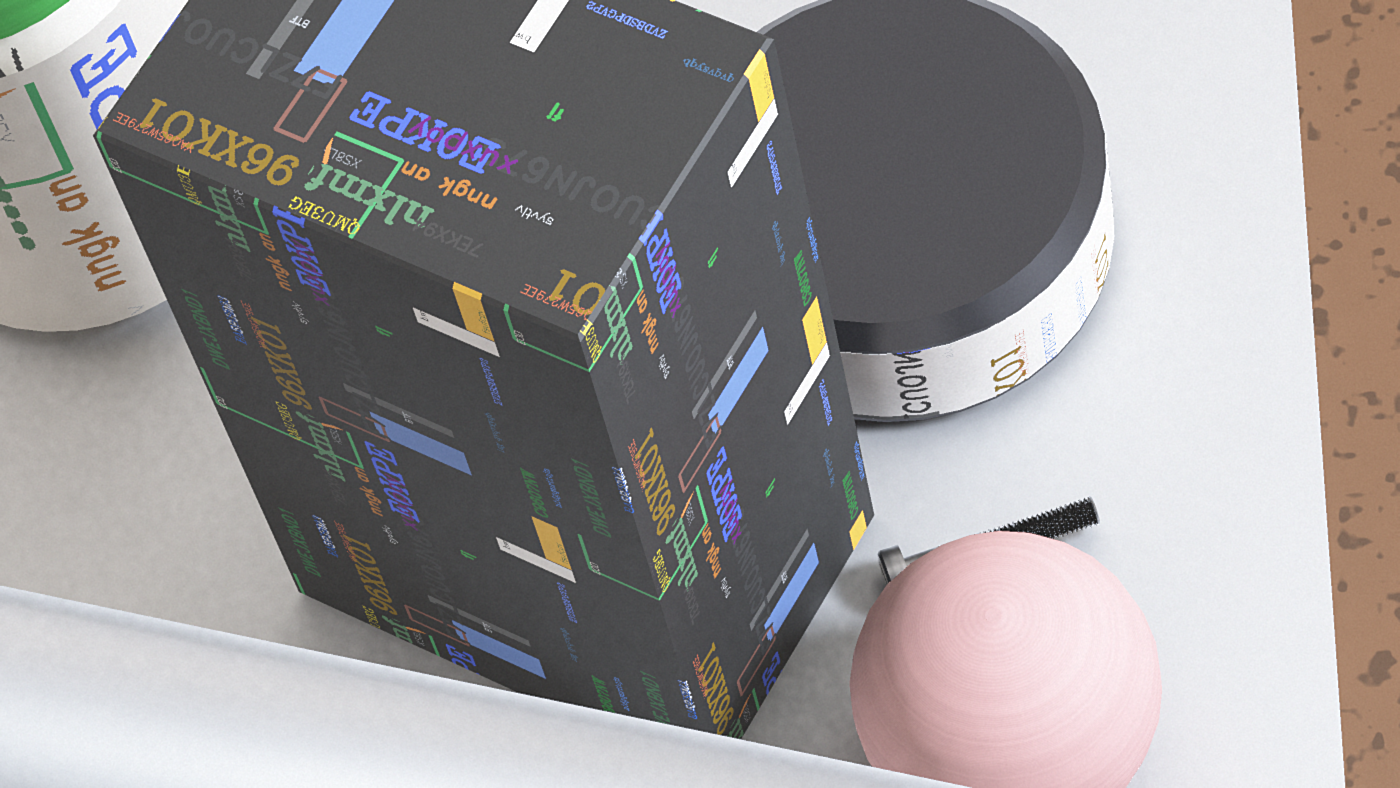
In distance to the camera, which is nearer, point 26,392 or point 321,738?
point 321,738

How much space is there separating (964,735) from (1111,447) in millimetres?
100

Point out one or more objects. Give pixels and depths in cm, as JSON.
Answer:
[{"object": "ball", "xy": [1007, 669], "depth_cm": 80.4}]

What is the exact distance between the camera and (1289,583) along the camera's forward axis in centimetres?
86.6

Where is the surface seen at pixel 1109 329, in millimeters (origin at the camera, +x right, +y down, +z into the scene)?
(81, -13, 899)

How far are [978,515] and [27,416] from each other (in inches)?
7.69

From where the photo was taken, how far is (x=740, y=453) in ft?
2.640

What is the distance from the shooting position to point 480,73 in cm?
74.8

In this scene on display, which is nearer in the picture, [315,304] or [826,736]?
[315,304]

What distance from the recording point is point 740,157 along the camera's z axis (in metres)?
0.751

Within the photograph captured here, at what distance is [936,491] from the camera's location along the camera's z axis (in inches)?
34.89

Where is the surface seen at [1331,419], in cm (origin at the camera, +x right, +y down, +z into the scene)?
(15.6, 0.6, 112.4)

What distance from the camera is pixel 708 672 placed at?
0.833 meters

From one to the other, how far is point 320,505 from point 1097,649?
0.485ft

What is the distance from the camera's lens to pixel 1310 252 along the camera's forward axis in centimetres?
114.9

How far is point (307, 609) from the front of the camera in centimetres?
89.2

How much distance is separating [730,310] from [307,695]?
1.115 ft

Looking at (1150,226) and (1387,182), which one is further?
(1387,182)
